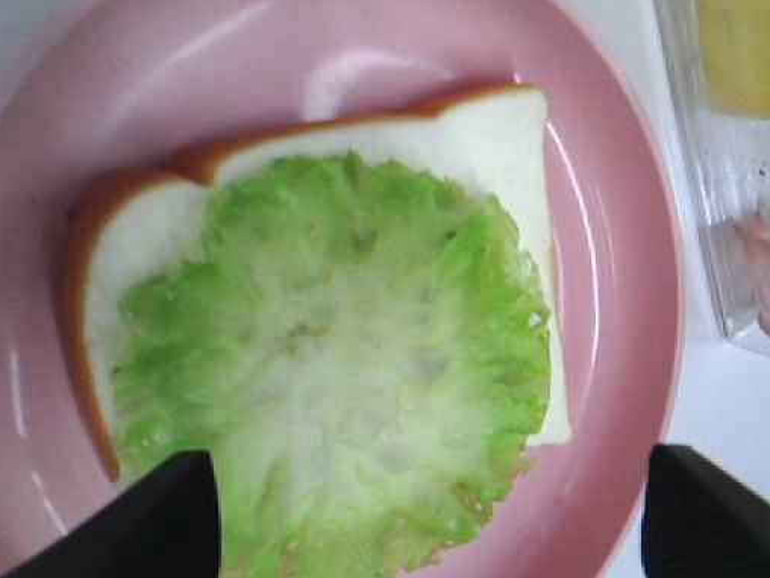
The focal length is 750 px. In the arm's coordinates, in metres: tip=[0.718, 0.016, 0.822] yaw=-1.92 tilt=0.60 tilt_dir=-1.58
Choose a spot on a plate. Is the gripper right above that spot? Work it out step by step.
Plate: at (164, 62)
Spot straight below the gripper: (271, 395)
Gap right in the image ~ -0.017 m
Gap up in the image ~ 0.075 m
Image right, in the arm's axes = (cos(yaw), sin(yaw)) = (cos(-1.92), sin(-1.92)) = (-0.342, -0.940)
Image up, in the arm's axes = (-sin(yaw), cos(yaw)) = (0.940, -0.342)
Move = gap right * image right + gap up * image up = -0.017 * (-0.342, -0.940) + 0.075 * (0.940, -0.342) = (0.076, -0.010) m
Target = tip + move = (0.718, 0.016) + (0.076, -0.010) = (0.794, 0.006) m
Distance to move = sqrt(0.076**2 + (-0.010)**2) = 0.077 m
Lined up (within 0.02 m)? 0.077 >= 0.02, so no
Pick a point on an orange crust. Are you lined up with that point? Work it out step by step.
Orange crust: at (197, 163)
Spot straight below the gripper: (271, 395)
Gap right in the image ~ -0.013 m
Gap up in the image ~ 0.053 m
Image right, in the arm's axes = (cos(yaw), sin(yaw)) = (cos(-1.92), sin(-1.92)) = (-0.342, -0.940)
Image up, in the arm's axes = (-sin(yaw), cos(yaw)) = (0.940, -0.342)
Move = gap right * image right + gap up * image up = -0.013 * (-0.342, -0.940) + 0.053 * (0.940, -0.342) = (0.054, -0.006) m
Target = tip + move = (0.718, 0.016) + (0.054, -0.006) = (0.772, 0.010) m
Distance to move = sqrt(0.054**2 + (-0.006)**2) = 0.054 m
Lined up (within 0.02 m)? 0.054 >= 0.02, so no
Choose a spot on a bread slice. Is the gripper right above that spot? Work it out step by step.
Bread slice: at (137, 226)
Spot straight below the gripper: (271, 395)
Gap right in the image ~ -0.027 m
Gap up in the image ~ 0.039 m
Image right, in the arm's axes = (cos(yaw), sin(yaw)) = (cos(-1.92), sin(-1.92)) = (-0.342, -0.940)
Image up, in the arm's axes = (-sin(yaw), cos(yaw)) = (0.940, -0.342)
Move = gap right * image right + gap up * image up = -0.027 * (-0.342, -0.940) + 0.039 * (0.940, -0.342) = (0.046, 0.012) m
Target = tip + move = (0.718, 0.016) + (0.046, 0.012) = (0.764, 0.028) m
Distance to move = sqrt(0.046**2 + 0.012**2) = 0.048 m
Lined up (within 0.02 m)? 0.048 >= 0.02, so no
